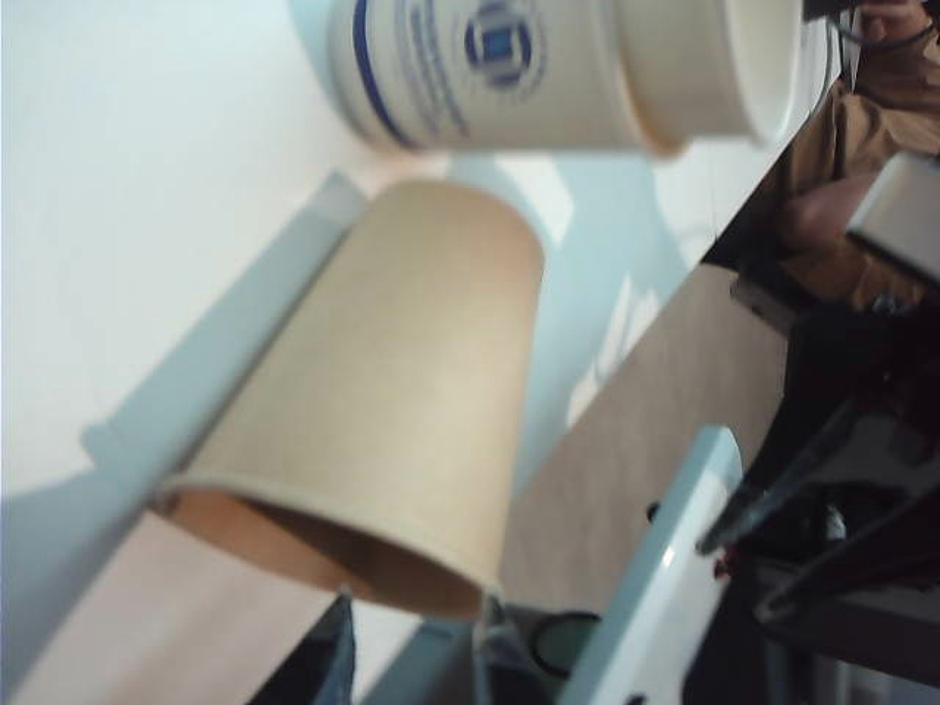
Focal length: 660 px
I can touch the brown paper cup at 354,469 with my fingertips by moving 1.5 cm to the left, 0.1 cm up and 3.3 cm forward.
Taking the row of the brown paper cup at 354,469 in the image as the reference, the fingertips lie below it.
